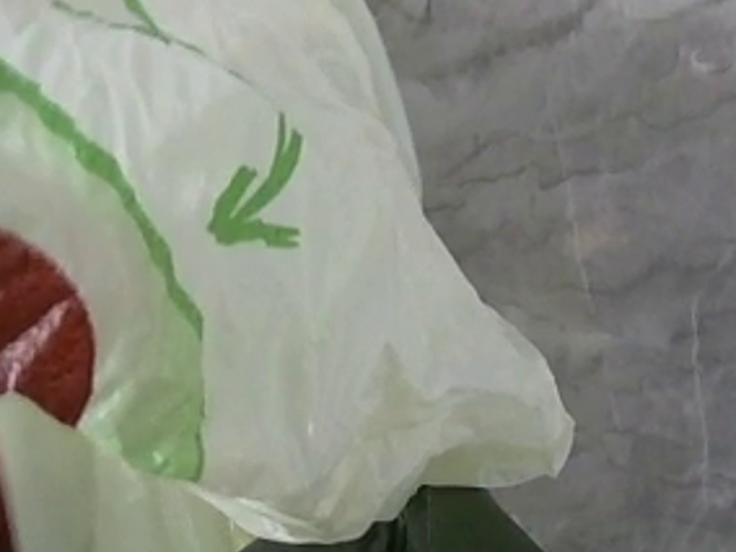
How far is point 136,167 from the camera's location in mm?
119

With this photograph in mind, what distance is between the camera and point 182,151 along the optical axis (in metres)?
0.120

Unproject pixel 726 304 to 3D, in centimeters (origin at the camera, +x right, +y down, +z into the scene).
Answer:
(6.1, 0.5, 16.9)

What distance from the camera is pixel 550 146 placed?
177 mm

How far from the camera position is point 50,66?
118mm

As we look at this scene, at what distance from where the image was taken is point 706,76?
0.163 metres

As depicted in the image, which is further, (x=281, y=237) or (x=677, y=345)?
(x=677, y=345)

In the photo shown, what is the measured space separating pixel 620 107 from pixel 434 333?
0.066 m

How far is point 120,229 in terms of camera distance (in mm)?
119

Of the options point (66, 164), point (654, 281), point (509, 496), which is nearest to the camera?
point (66, 164)

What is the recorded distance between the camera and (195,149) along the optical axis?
4.77 inches

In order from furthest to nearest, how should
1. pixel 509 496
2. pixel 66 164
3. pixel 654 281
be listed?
pixel 509 496
pixel 654 281
pixel 66 164

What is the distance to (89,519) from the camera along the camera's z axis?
0.165 meters

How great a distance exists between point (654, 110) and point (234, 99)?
7.7 centimetres

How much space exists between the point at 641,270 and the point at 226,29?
0.272 ft

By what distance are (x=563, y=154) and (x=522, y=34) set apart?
22 millimetres

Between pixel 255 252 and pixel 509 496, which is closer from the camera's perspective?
pixel 255 252

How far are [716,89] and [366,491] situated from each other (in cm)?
9.5

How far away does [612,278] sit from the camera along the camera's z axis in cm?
17.7

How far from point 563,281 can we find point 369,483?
3.23 inches

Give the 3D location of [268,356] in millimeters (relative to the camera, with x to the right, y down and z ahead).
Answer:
(-12, 9, 121)

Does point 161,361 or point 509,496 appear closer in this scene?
point 161,361

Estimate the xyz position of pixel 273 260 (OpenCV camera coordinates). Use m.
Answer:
(-0.011, -0.002, 0.123)
